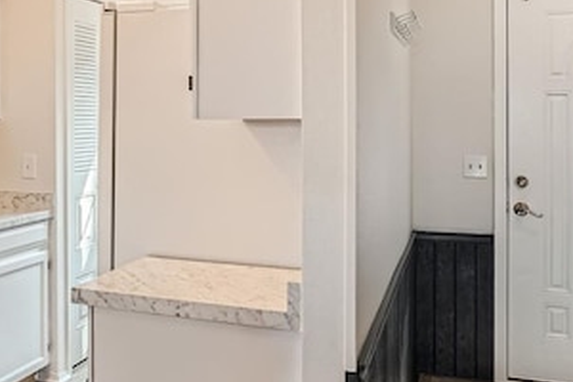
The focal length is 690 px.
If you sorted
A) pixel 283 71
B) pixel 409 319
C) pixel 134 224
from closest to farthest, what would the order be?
pixel 283 71, pixel 134 224, pixel 409 319

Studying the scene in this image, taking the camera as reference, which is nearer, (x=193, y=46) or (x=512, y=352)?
(x=193, y=46)

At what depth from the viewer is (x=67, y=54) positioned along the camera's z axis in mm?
3535

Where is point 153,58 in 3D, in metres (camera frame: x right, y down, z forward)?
(-0.45, -0.45, 2.30)

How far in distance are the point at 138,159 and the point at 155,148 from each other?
8 centimetres

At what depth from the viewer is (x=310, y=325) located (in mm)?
1703

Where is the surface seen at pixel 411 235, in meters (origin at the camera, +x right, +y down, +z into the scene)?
(0.63, 0.22, 3.80)

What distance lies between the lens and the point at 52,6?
11.2 ft

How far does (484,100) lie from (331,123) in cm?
235

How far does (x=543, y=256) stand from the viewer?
3792 mm

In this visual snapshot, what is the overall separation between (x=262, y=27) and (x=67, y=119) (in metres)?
2.14

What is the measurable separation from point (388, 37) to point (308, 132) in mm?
916

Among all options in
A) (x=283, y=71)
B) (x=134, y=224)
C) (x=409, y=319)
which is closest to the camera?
(x=283, y=71)

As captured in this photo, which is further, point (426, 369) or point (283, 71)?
point (426, 369)

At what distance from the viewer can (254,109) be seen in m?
1.75

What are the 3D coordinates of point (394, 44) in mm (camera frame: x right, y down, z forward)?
(397, -553, 2671)

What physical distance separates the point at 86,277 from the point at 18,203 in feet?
2.06

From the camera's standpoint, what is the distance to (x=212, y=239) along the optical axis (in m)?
2.22

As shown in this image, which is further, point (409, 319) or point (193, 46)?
point (409, 319)

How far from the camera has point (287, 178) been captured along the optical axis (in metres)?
2.13

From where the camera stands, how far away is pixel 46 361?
139 inches

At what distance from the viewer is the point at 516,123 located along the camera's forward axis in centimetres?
377

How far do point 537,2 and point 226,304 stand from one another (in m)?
2.70
